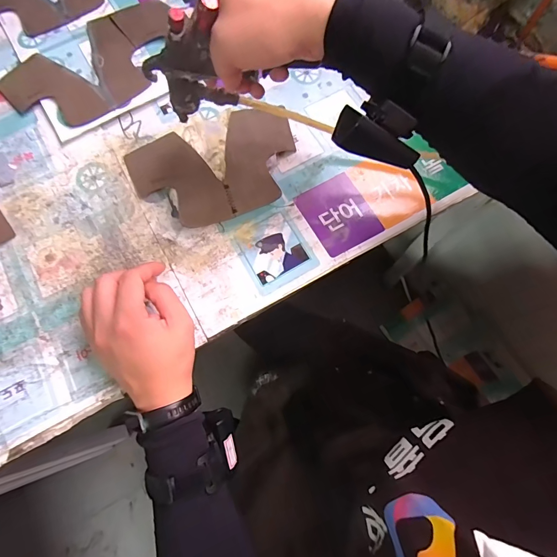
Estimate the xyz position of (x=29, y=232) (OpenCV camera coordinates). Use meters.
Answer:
(-0.283, -0.052, 0.416)

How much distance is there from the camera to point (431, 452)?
31.8 cm

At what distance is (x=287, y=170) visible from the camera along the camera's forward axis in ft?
1.413

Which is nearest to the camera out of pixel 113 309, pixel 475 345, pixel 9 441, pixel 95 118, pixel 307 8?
pixel 307 8

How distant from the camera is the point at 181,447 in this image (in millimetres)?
334

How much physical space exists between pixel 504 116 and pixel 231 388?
992 millimetres

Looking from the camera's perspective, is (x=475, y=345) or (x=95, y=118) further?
(x=475, y=345)

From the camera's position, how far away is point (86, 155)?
0.444 metres

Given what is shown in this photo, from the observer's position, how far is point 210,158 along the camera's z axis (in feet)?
1.376

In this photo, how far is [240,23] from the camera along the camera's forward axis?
252 millimetres

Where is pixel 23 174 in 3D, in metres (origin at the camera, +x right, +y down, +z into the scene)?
(-0.306, -0.125, 0.439)

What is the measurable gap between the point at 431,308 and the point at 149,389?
0.903m

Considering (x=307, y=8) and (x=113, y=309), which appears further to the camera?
(x=113, y=309)

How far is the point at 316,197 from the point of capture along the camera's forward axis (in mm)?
417

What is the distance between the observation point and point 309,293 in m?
1.176

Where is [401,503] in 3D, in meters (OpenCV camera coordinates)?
(0.099, 0.181, 0.293)

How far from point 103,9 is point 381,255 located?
88.6 centimetres

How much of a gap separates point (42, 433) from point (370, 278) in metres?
0.954

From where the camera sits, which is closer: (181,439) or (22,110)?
(181,439)

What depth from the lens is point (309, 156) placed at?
1.420ft

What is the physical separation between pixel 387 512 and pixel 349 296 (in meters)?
0.883

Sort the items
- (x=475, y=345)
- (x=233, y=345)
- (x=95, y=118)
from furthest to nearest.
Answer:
(x=233, y=345) > (x=475, y=345) > (x=95, y=118)

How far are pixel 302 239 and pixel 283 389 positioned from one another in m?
0.325
